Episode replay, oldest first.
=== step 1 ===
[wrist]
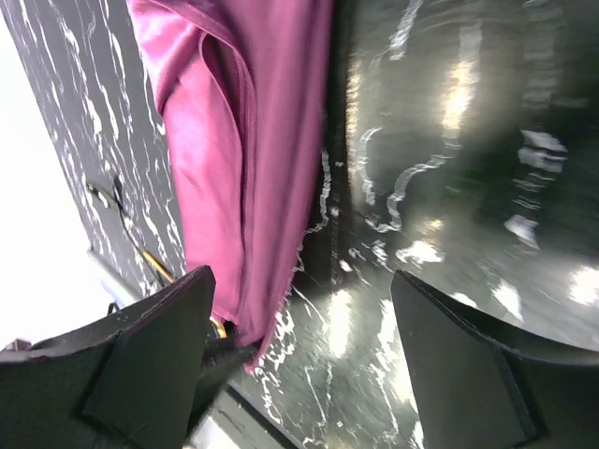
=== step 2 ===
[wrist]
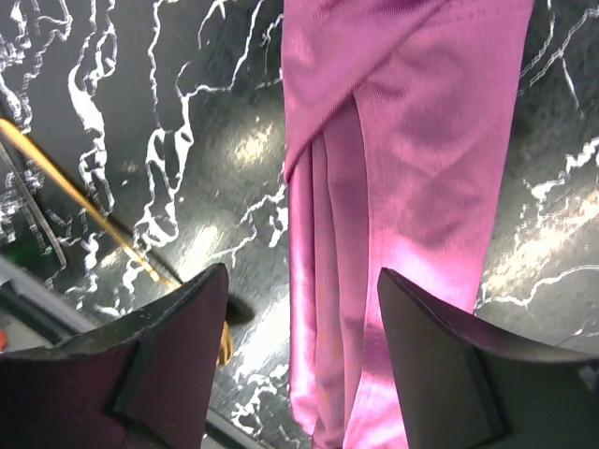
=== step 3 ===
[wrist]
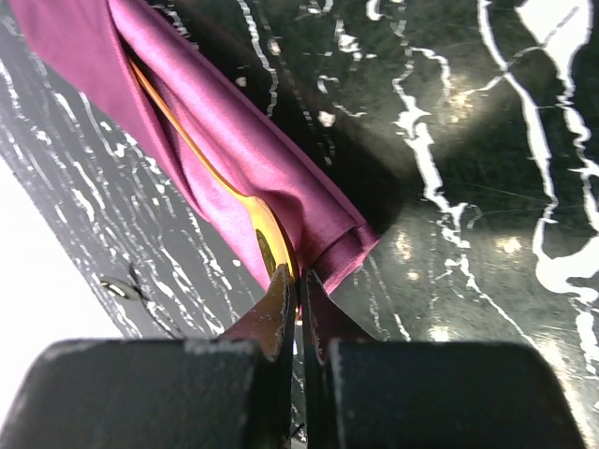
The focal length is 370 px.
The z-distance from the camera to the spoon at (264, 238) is 15.8 cm.
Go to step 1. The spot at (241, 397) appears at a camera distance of 46.2 cm.
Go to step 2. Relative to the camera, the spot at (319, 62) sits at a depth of 13.0 cm.
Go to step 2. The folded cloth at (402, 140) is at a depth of 14.0 cm.
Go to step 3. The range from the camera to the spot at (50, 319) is 60.4 cm.
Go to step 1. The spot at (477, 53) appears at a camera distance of 13.0 cm.
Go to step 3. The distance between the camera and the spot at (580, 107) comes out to 9.7 cm.
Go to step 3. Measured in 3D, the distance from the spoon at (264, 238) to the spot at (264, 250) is 0.6 cm.
